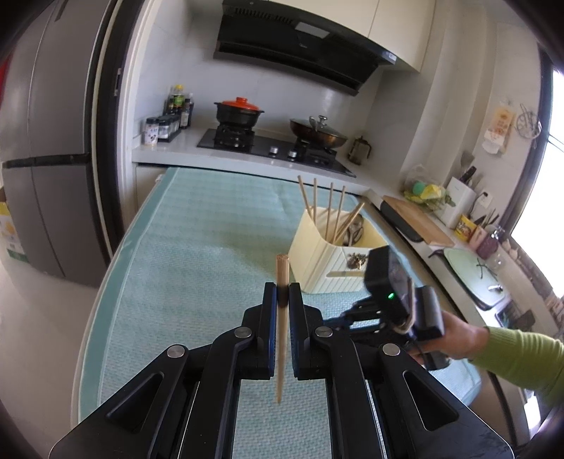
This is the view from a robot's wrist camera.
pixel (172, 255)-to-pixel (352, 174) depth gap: 61 cm
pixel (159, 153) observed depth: 68 cm
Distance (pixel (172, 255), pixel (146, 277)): 8 cm
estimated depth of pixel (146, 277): 33 cm
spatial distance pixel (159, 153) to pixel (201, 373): 82 cm
